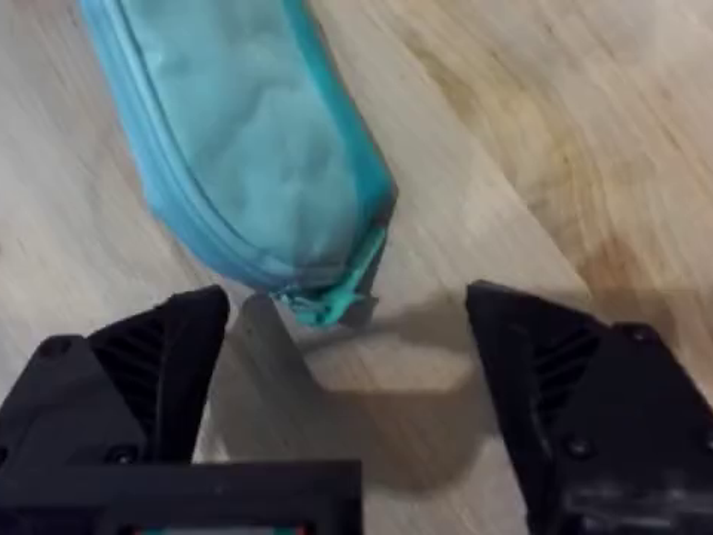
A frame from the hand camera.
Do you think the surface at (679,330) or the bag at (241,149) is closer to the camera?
the bag at (241,149)
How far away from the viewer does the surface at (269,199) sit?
about 165 mm
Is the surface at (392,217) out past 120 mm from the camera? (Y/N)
Y
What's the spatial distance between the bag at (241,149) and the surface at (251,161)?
about 5 mm
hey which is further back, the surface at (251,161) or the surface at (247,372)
the surface at (247,372)
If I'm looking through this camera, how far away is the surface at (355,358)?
about 229 mm
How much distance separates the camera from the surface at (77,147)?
about 255 mm
